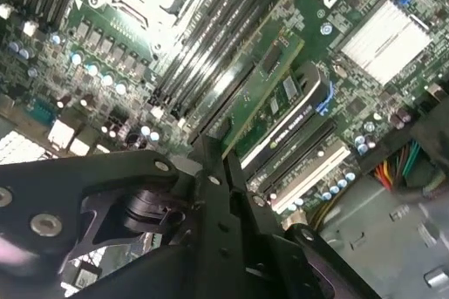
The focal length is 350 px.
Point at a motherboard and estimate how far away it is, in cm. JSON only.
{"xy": [301, 67], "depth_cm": 24.0}
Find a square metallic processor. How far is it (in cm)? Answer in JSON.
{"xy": [391, 38], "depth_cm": 23.3}
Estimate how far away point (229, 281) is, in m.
0.078
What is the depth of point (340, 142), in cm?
28.6
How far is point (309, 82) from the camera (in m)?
0.212
